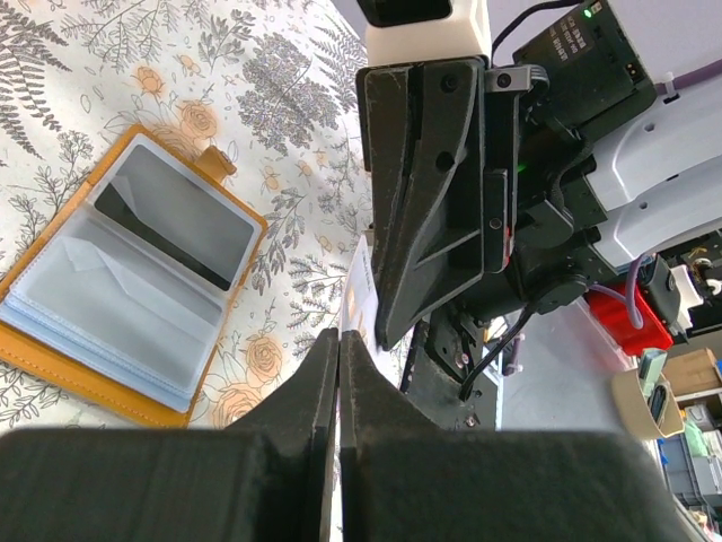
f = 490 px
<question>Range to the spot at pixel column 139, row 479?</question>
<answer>1.2 in</answer>
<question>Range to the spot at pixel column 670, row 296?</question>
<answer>33.1 in</answer>
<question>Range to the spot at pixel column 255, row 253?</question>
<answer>12.3 in</answer>
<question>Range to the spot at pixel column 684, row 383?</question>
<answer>153.2 in</answer>
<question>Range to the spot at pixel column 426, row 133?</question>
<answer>7.9 in</answer>
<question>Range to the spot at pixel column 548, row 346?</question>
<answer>24.9 in</answer>
